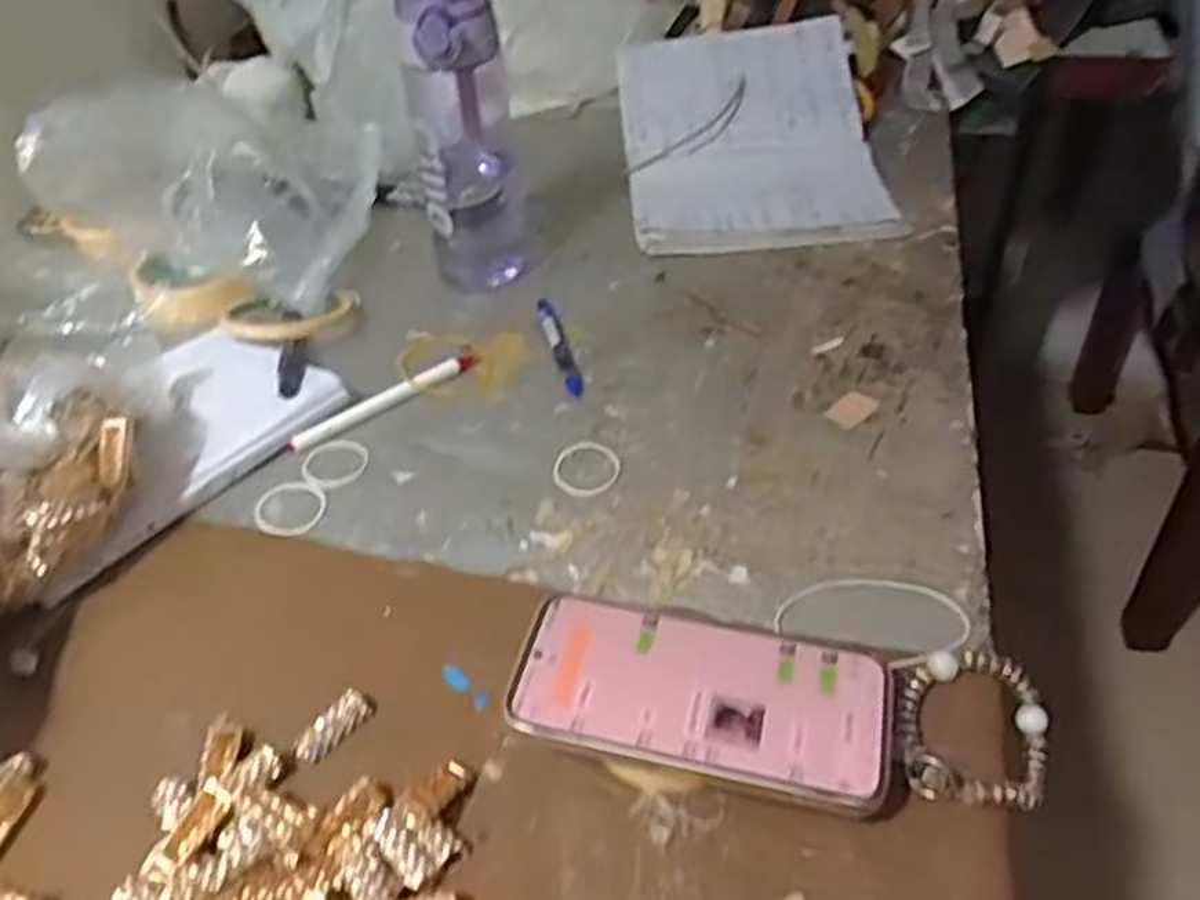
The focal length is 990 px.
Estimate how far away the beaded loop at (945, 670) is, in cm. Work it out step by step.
Edges: (972, 649), (972, 805)
Actual size parallel to the image plane ~ 6.9 cm
Size in the image = 805 - 649 = 156 px
Depth = focal length * actual size / size in the image = 990 * 6.9 / 156 = 43.8 cm
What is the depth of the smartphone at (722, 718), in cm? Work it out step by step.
Edges: (520, 661), (892, 741)
Actual size parallel to the image plane ~ 16.1 cm
Size in the image = sqrt((892 - 520)**2 + (741 - 661)**2) = 381 px
Depth = focal length * actual size / size in the image = 990 * 16.1 / 381 = 41.8 cm
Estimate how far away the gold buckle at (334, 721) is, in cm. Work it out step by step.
Edges: (294, 759), (368, 695)
Actual size parallel to the image plane ~ 4.5 cm
Size in the image = sqrt((368 - 294)**2 + (759 - 695)**2) = 98 px
Depth = focal length * actual size / size in the image = 990 * 4.5 / 98 = 45.5 cm
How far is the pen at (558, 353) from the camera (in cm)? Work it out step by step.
Edges: (540, 298), (580, 397)
Actual size parallel to the image plane ~ 7.3 cm
Size in the image = sqrt((580 - 540)**2 + (397 - 298)**2) = 107 px
Depth = focal length * actual size / size in the image = 990 * 7.3 / 107 = 67.5 cm
